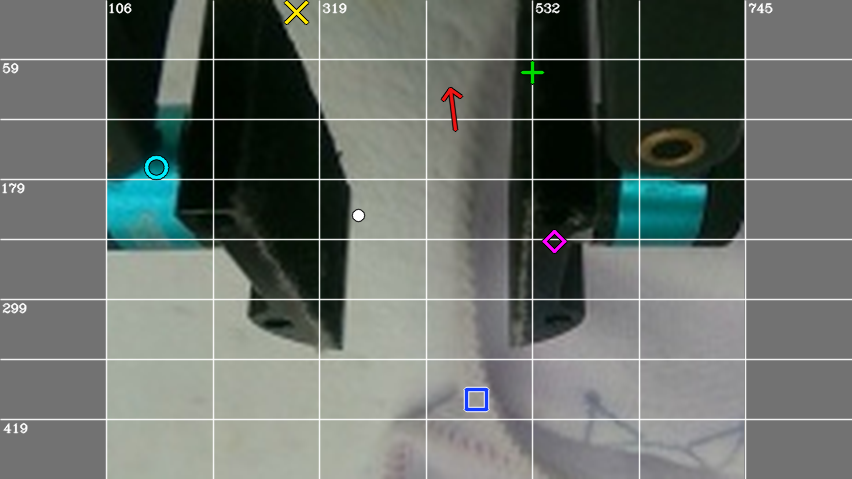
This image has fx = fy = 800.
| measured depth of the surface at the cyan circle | 0.079 metres |
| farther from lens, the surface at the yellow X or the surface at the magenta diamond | the surface at the yellow X |
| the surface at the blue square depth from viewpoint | 0.145 metres |
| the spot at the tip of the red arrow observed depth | 0.129 metres |
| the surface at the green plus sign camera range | 0.077 metres |
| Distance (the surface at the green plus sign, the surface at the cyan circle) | 0.037 metres |
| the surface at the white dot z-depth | 0.144 metres |
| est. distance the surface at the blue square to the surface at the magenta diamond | 0.073 metres |
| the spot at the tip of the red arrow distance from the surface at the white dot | 0.029 metres |
